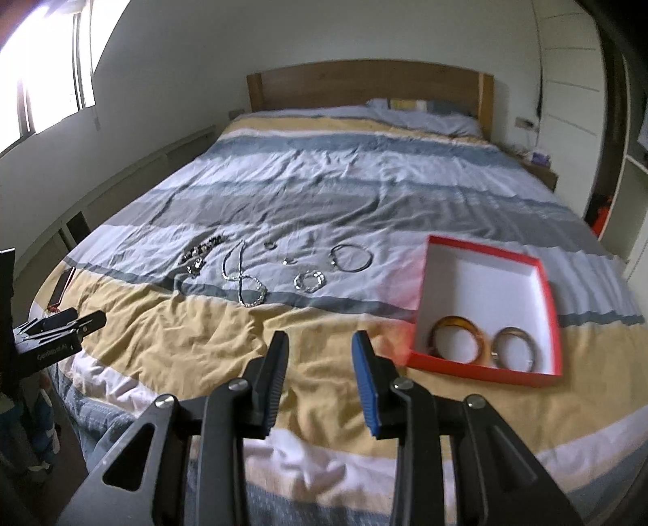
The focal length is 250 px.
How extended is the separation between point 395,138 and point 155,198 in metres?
1.097

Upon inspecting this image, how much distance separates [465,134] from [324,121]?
2.802ft

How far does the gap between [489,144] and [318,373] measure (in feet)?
4.912

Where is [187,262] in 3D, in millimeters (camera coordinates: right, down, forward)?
(-252, -20, 427)

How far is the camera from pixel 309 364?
0.264 metres

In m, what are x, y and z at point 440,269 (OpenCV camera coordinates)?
(0.186, -0.006, 0.356)

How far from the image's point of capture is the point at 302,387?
24.4cm

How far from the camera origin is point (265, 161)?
86.0cm

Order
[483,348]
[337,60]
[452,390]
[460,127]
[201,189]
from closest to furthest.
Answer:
[452,390] → [483,348] → [201,189] → [460,127] → [337,60]

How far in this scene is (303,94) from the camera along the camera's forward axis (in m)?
1.490

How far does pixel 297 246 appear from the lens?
0.431 meters

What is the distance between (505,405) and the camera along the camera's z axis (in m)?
0.191

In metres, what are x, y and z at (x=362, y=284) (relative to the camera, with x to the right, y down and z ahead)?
(0.060, 0.017, 0.352)

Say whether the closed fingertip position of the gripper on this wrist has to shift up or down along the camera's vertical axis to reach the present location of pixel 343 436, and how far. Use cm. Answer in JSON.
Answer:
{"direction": "down", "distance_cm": 12.1}

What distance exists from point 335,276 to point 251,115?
1584 mm

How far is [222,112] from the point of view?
1.740 m

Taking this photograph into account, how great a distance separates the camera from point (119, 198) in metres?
1.144

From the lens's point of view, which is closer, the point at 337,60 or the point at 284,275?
the point at 284,275

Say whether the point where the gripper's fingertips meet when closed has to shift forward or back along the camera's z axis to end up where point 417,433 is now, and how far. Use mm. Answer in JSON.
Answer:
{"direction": "back", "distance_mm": 75}

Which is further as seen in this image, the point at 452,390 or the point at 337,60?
the point at 337,60

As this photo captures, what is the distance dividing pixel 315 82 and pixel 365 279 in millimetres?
1748

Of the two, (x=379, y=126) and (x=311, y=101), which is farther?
(x=311, y=101)

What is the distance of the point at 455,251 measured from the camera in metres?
0.356

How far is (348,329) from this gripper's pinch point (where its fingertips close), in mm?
169

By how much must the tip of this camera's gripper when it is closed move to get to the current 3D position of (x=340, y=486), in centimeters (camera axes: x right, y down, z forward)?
(1.7, 14.7, 2.6)

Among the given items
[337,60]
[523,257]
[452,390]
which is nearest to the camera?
[452,390]

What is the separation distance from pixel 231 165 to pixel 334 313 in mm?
837
